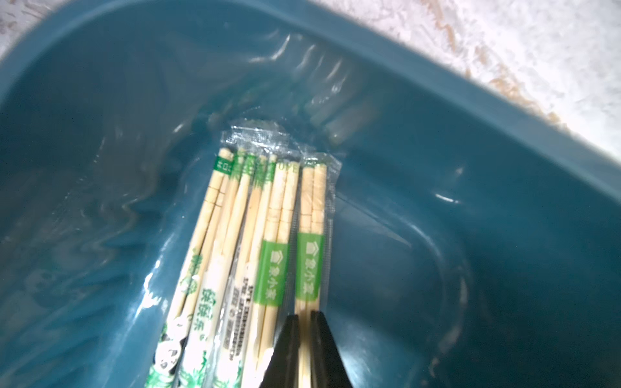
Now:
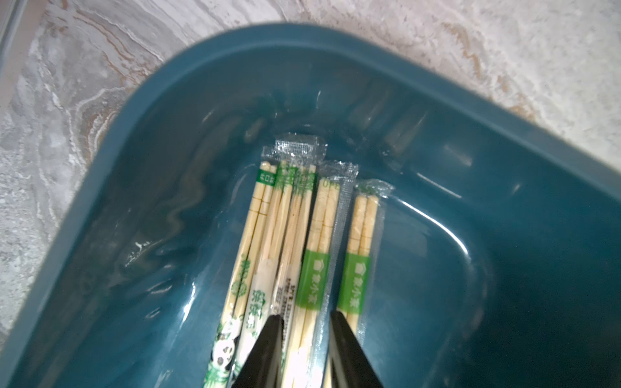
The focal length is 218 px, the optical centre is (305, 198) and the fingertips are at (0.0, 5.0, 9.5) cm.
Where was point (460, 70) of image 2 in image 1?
[433, 43]
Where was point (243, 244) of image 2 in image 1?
[195, 237]
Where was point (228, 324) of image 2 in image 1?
[175, 325]
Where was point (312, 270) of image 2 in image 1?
[269, 262]
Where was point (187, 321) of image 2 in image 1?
[135, 324]
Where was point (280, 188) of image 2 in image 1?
[236, 178]
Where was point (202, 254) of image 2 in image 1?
[151, 252]
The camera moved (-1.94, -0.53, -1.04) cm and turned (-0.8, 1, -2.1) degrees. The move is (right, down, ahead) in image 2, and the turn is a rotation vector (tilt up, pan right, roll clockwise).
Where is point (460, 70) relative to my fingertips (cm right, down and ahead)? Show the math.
Same point in image 1: (433, 43)
Lens distortion: small
With the camera's turn undone = (433, 43) rotated by (0.8, -1, 2.1) degrees = (435, 45)
Parallax in x = 435 − 460 = -25 px
Pixels from centre = 435 − 305 = 130 px
Depth = (focal length × move right − pixels from centre × move ahead) / parallax = (218 × (-1.94) − 130 × (-1.04)) / (-25) = (-422.92 − (-135.2)) / (-25) = -287.72 / (-25) = 11.5 cm
Right of the camera ≈ 8.2 cm
Down from the camera ≈ -6.3 cm
From the fingertips = (right, down, depth) − fingertips = (8.2, -6.3, 11.5) − (0.0, 5.0, 9.5) = (8.2, -11.3, 2.0) cm
Between the fingers? no
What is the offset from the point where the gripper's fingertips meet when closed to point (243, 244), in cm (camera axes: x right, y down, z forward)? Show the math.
Same point in image 1: (195, 237)
Lens distortion: small
With the camera's turn undone = (195, 237) rotated by (0.8, -1, 2.1) degrees = (189, 230)
Parallax in x = 189 − 243 = -54 px
Pixels from centre = 189 − 305 = -116 px
Depth = (focal length × move right − pixels from centre × move ahead) / parallax = (218 × (-1.94) − (-116) × (-1.04)) / (-54) = (-422.92 − 120.64) / (-54) = -543.56 / (-54) = 10.1 cm
Right of the camera = (x − centre x) × depth / focal length = (243 − 305) × 10.1 / 218 = -2.9 cm
Down from the camera = (y − centre y) × depth / focal length = (244 − 198) × 10.1 / 218 = 2.1 cm
From the fingertips = (right, down, depth) − fingertips = (-2.9, 2.1, 10.1) − (0.0, 5.0, 9.5) = (-2.9, -2.9, 0.6) cm
Between the fingers? no
